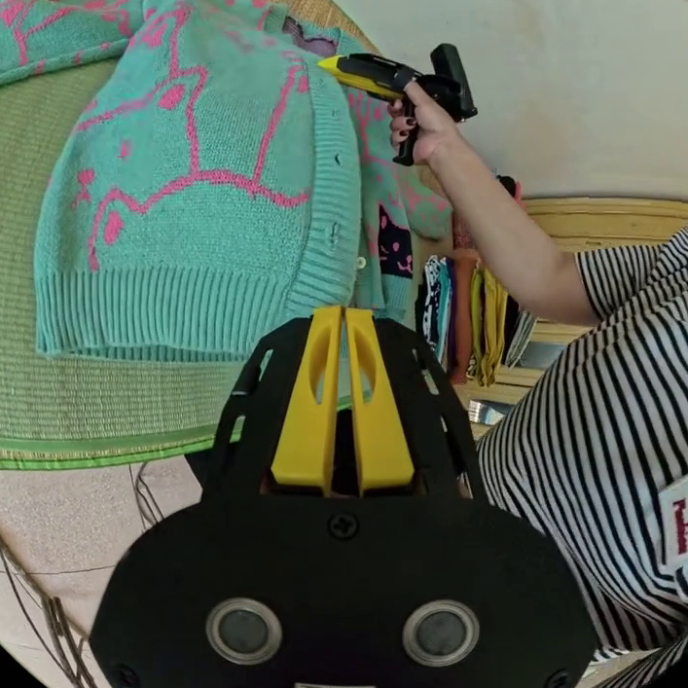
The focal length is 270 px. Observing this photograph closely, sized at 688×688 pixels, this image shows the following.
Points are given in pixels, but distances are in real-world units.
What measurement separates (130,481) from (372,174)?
1.001 metres

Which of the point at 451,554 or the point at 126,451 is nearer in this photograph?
the point at 451,554

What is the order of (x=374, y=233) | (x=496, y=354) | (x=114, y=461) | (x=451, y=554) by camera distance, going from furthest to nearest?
1. (x=496, y=354)
2. (x=374, y=233)
3. (x=114, y=461)
4. (x=451, y=554)

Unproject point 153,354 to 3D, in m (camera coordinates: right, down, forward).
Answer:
(-0.188, 0.014, 0.232)

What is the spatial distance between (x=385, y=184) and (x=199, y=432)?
0.484m

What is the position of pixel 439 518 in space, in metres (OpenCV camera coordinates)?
(0.020, 0.038, 0.051)

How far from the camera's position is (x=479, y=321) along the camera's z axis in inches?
26.42

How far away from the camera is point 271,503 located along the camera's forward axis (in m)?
0.054

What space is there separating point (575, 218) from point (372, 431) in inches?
62.02

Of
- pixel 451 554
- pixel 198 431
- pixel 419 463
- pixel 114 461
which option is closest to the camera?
pixel 451 554

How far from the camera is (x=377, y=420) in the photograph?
0.255ft

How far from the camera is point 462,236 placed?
0.890 metres

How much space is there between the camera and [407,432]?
7.5 cm

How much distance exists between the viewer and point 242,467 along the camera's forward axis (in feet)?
0.214

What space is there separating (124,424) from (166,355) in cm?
8.3

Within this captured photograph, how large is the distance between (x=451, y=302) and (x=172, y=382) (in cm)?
67.8

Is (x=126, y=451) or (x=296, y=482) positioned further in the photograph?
(x=126, y=451)

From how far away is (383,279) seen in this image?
49.0 cm

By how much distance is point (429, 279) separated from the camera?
0.730m

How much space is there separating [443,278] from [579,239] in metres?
0.956

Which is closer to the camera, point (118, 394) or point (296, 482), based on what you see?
point (296, 482)

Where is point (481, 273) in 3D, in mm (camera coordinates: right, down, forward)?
(356, -176, 641)

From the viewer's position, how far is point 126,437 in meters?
0.212
